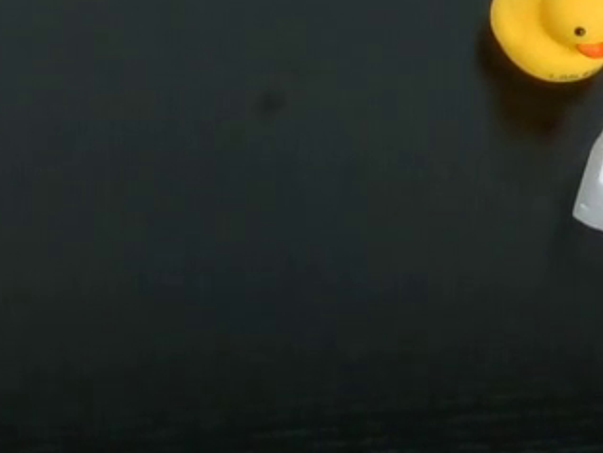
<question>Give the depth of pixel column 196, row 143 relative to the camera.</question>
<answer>42.7 centimeters</answer>
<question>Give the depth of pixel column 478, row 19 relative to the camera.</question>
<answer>47.2 centimeters</answer>
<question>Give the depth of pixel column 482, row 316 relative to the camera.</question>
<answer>40.9 centimeters</answer>
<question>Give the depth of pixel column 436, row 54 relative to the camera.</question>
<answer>46.1 centimeters</answer>
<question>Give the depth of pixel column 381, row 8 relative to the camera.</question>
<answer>46.8 centimeters</answer>
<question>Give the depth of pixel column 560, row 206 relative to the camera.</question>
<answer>43.5 centimeters</answer>
